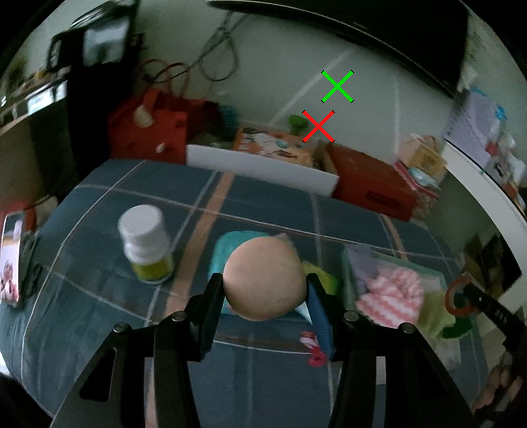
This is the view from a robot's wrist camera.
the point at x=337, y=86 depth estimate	574 millimeters
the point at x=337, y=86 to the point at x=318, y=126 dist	182 millimeters
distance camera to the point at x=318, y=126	692 millimeters
